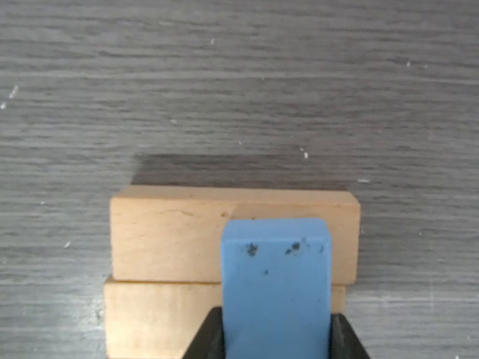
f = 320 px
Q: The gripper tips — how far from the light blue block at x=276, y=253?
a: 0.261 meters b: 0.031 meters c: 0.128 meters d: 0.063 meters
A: b
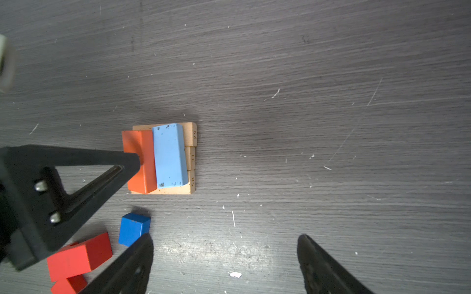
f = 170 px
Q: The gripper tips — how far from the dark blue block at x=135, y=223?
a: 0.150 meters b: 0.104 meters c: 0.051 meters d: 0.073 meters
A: a
